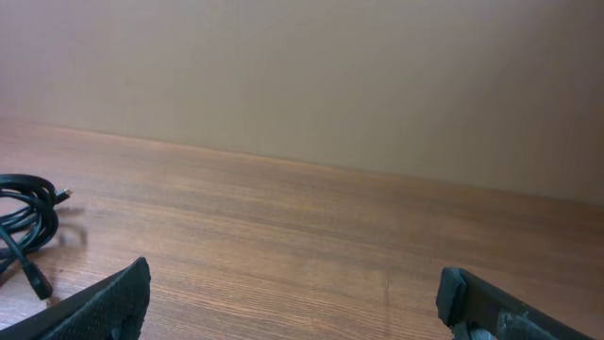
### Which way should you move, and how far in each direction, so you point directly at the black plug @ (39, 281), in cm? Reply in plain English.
Slide 24.4cm to the left and 14.2cm down.

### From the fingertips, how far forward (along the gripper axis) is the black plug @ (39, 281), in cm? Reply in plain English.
14.0cm.

